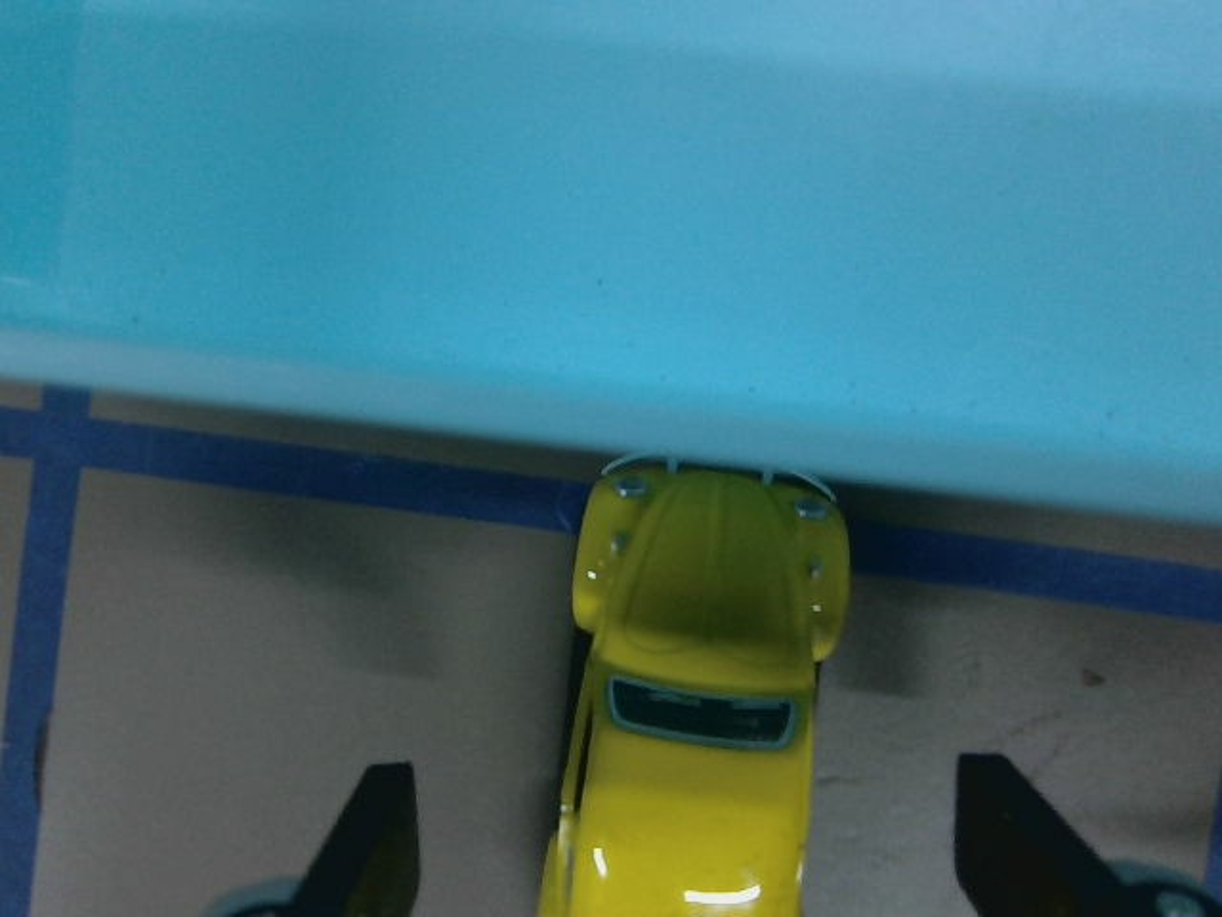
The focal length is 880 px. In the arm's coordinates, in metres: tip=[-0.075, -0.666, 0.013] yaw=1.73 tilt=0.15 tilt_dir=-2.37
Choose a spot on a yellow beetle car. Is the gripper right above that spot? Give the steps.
Yellow beetle car: at (701, 633)
Where the gripper would land: (682, 784)
Gap right in the image ~ 0.004 m
Gap up in the image ~ 0.030 m
Image right, in the arm's axes = (cos(yaw), sin(yaw)) = (cos(1.73), sin(1.73)) = (-0.159, 0.987)
Image up, in the arm's axes = (-sin(yaw), cos(yaw)) = (-0.987, -0.159)
Move = gap right * image right + gap up * image up = 0.004 * (-0.159, 0.987) + 0.030 * (-0.987, -0.159) = (-0.030, -0.001) m
New position = tip + move = (-0.075, -0.666) + (-0.030, -0.001) = (-0.105, -0.667) m
Distance to move = sqrt((-0.030)**2 + (-0.001)**2) = 0.030 m
Lined up (within 0.02 m)? 0.030 >= 0.02, so no
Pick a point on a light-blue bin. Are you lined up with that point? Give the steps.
Light-blue bin: at (611, 230)
Where the gripper would land: (682, 784)
Gap right in the image ~ -0.012 m
Gap up in the image ~ 0.103 m
Image right, in the arm's axes = (cos(yaw), sin(yaw)) = (cos(1.73), sin(1.73)) = (-0.159, 0.987)
Image up, in the arm's axes = (-sin(yaw), cos(yaw)) = (-0.987, -0.159)
Move = gap right * image right + gap up * image up = -0.012 * (-0.159, 0.987) + 0.103 * (-0.987, -0.159) = (-0.100, -0.028) m
New position = tip + move = (-0.075, -0.666) + (-0.100, -0.028) = (-0.175, -0.694) m
Distance to move = sqrt((-0.100)**2 + (-0.028)**2) = 0.104 m
Lined up (within 0.02 m)? 0.104 >= 0.02, so no
